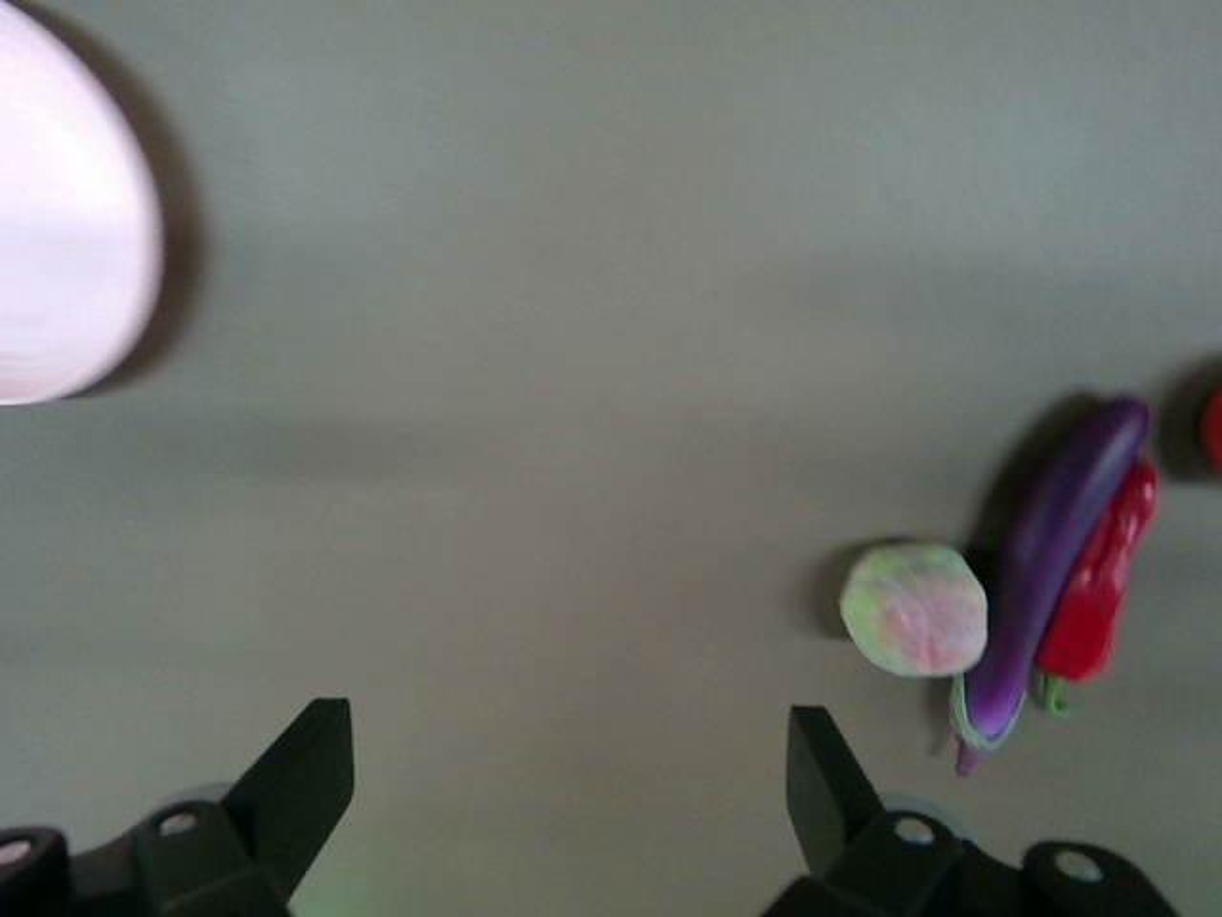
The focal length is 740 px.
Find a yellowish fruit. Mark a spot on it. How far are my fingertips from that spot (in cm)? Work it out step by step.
Where the fingertips would meet: pixel (570, 746), depth: about 16.4 cm
Yellowish fruit: pixel (913, 608), depth: about 40.1 cm
Forward = object depth - fingertip depth = 40.1 - 16.4 = 23.7 cm
Right of the fingertips: about 17.2 cm
Down from the fingertips: about 1.5 cm
Total distance = sqrt(forward^2 + right^2 + down^2) = sqrt(23.7^2 + 17.2^2 + 1.5^2) = 29.3 cm
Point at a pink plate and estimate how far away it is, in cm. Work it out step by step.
Position in the image: (58, 211)
Edges: (84, 63), (84, 388)
Size in pixels = 388 - 63 = 325 px
Physical size: about 15.8 cm
Depth = focal length * physical size / size in pixels = 740 * 15.8 / 325 = 36.0 cm
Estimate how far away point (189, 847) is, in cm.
9.8
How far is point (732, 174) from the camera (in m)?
0.374
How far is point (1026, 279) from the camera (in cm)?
39.2
